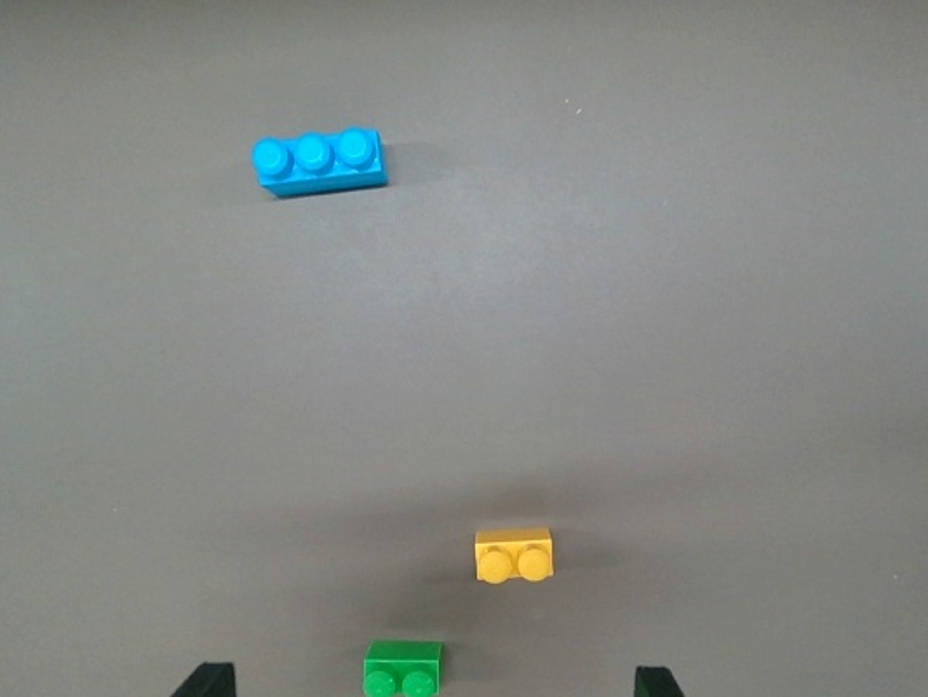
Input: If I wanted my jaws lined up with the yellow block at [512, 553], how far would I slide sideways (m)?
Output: Should be 0.036 m to the right.
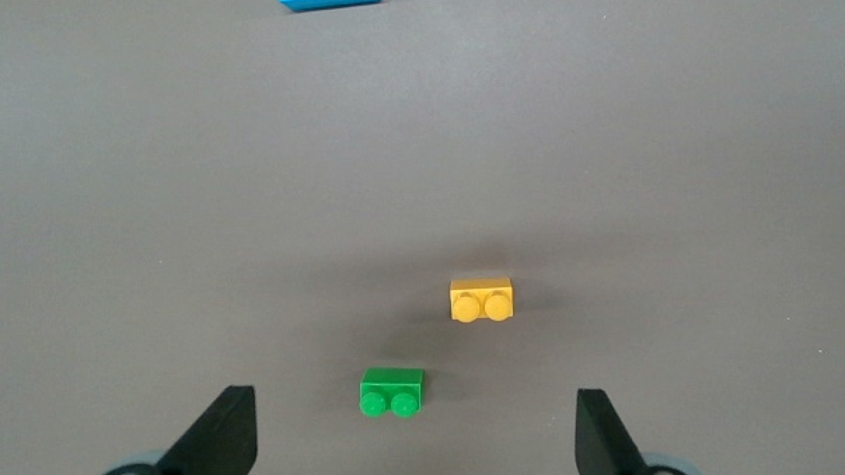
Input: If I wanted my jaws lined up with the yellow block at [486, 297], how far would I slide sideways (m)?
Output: Should be 0.045 m to the right.
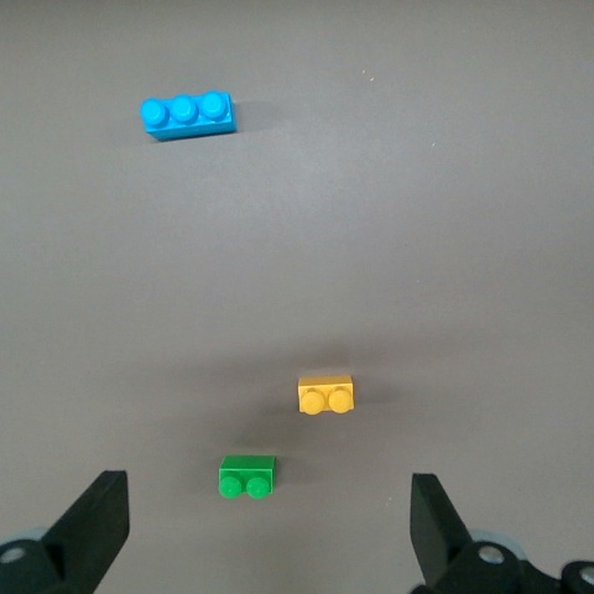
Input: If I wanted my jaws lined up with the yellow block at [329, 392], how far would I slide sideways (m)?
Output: Should be 0.042 m to the right.
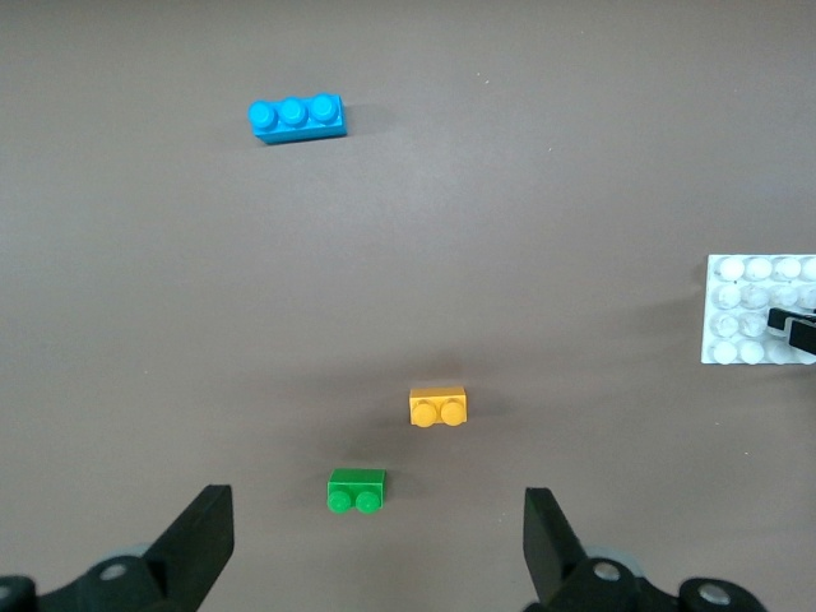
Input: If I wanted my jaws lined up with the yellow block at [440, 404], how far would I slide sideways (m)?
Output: Should be 0.042 m to the right.
